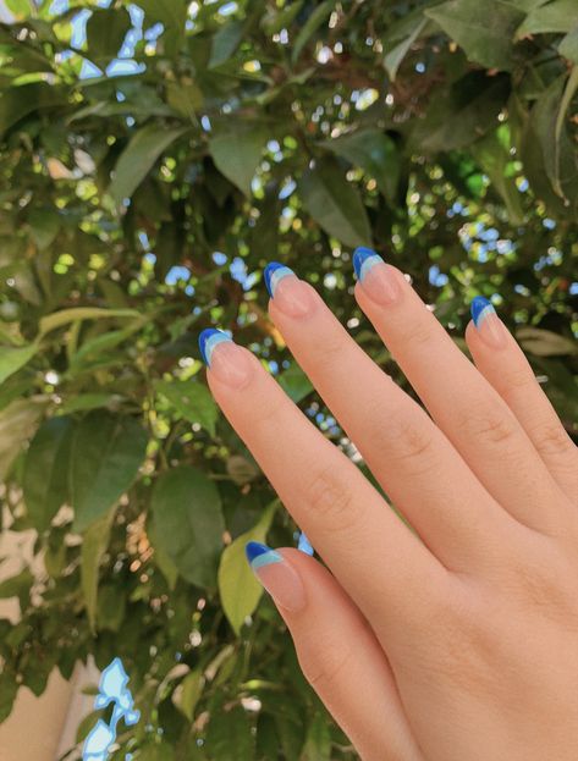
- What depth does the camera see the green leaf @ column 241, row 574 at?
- Looks like 623 millimeters.
